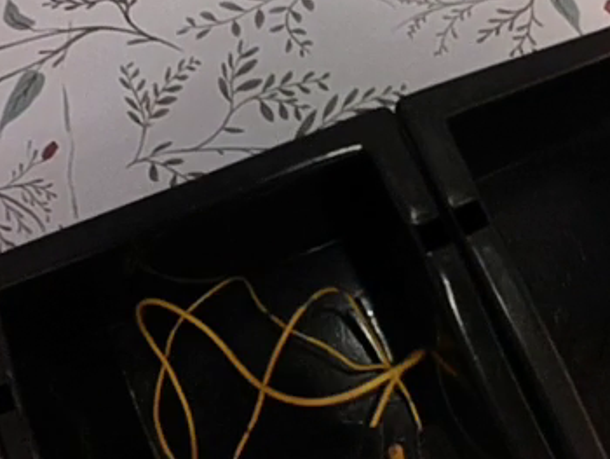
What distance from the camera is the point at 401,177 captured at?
5.43 inches

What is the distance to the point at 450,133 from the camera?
0.457ft

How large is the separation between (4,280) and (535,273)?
173 mm

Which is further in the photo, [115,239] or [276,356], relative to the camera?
[276,356]

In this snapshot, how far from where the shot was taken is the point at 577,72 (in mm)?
145

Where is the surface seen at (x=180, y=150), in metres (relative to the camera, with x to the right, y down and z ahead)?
(-0.049, -0.030, 0.228)

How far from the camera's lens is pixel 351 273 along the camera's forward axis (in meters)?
0.205

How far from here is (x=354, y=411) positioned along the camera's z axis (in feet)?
0.641

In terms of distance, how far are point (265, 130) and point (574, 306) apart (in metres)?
0.135

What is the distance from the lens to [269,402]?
198mm

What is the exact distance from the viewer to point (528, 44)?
0.232 metres

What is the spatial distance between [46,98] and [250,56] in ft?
0.300

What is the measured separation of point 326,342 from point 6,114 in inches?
6.57

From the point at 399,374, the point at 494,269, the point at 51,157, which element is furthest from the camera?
the point at 51,157

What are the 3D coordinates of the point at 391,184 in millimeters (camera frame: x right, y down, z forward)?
(20, -11, 138)

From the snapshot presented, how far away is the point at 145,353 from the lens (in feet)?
0.663

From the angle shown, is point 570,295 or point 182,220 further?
point 570,295
